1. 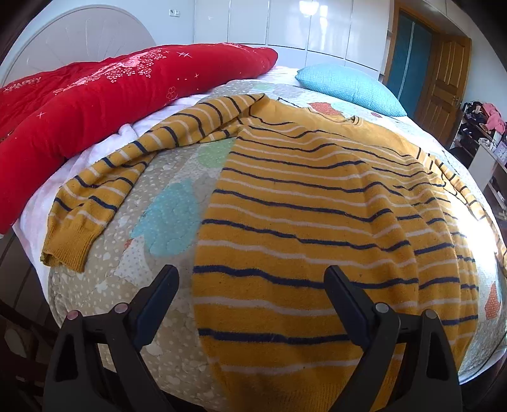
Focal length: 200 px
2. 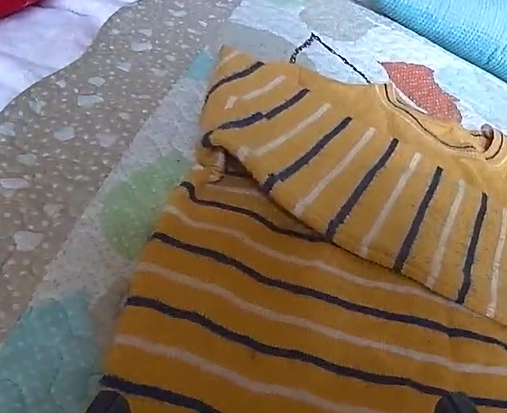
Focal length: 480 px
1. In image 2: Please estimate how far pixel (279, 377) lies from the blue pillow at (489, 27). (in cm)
62.5 cm.
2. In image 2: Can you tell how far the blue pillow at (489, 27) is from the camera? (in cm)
60.3 cm.
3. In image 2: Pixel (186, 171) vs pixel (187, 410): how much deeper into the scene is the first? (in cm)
12.4 cm.
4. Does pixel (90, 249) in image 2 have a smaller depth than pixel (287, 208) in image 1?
Nope.
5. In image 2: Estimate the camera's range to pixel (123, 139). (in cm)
29.8 cm.
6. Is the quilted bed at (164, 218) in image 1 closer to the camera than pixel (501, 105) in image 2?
Yep.
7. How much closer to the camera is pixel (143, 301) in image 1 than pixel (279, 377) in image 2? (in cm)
12.2 cm.
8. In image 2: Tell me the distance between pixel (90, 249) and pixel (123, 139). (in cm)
9.5 cm.
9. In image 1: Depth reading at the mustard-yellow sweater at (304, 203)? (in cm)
18.9 cm.
